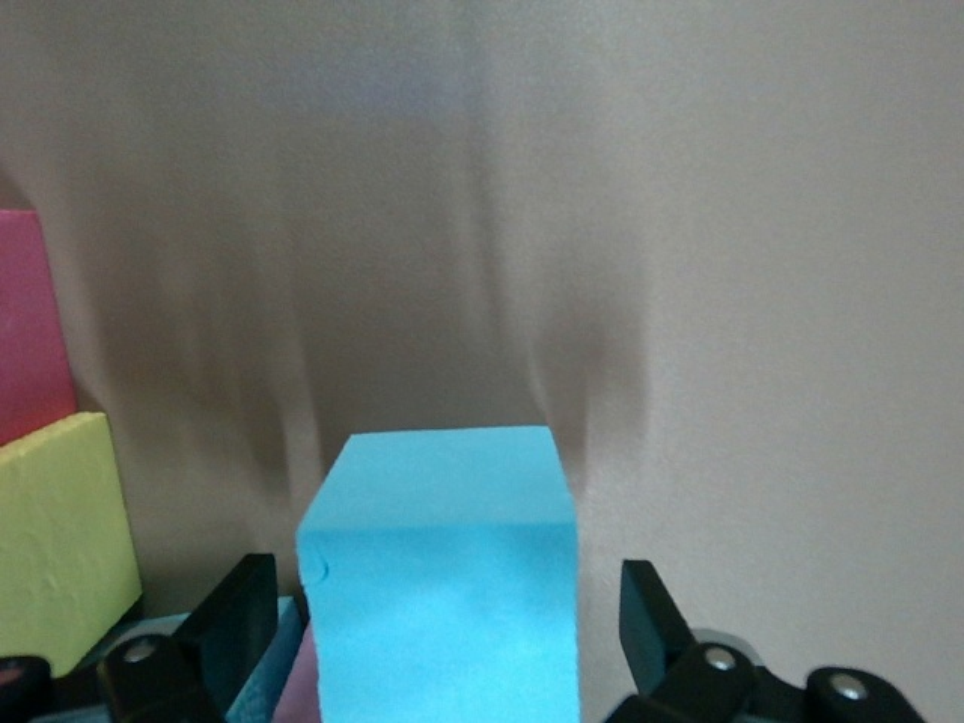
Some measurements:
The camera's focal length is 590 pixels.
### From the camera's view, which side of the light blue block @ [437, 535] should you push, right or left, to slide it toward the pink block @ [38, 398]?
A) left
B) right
B) right

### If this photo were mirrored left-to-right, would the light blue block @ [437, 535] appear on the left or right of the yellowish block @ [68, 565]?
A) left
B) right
A) left

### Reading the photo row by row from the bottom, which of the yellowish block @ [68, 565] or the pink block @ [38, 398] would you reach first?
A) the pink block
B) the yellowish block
B) the yellowish block

